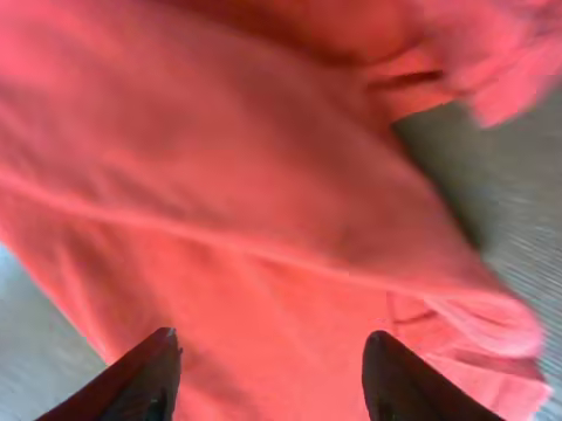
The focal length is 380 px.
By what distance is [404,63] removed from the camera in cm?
15.8

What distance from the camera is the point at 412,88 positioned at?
160 millimetres

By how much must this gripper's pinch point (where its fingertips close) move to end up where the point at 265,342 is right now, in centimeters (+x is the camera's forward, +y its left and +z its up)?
(9.4, 0.5, -3.1)

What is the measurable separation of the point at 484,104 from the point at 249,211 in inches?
4.27

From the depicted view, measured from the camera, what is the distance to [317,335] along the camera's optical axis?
184 millimetres

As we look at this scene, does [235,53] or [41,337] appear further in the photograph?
[41,337]

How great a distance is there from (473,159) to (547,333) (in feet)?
0.277

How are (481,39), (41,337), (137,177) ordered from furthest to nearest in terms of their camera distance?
(41,337)
(137,177)
(481,39)

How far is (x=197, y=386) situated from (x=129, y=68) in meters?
0.164

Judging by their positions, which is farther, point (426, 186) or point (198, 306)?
point (198, 306)

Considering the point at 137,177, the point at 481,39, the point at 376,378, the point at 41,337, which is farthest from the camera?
the point at 41,337

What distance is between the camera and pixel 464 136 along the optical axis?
16.0 cm

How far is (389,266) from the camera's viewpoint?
168mm

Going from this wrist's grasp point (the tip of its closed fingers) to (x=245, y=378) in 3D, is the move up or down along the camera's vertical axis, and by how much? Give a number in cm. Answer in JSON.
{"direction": "down", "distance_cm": 5.2}

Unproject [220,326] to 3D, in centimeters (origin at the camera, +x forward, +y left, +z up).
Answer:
(19.1, 3.1, -5.9)

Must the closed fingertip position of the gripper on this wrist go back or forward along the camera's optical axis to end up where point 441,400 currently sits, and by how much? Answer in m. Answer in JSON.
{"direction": "back", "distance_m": 0.034}

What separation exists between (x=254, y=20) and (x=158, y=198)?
0.092 metres

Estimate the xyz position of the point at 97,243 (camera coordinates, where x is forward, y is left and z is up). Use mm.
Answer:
(193, 94, -17)

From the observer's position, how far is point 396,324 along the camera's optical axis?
6.97 inches

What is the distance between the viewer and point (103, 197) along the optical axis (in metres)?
0.185

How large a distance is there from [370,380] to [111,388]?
6.0 cm

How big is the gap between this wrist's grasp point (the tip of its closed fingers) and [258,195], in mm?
89

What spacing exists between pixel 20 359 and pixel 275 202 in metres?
0.177

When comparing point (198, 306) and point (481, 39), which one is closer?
point (481, 39)

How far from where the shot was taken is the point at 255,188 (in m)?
0.173

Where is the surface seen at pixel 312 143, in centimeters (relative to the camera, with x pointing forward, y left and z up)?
(16.7, -1.3, 2.9)

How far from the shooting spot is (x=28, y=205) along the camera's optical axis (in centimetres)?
19.2
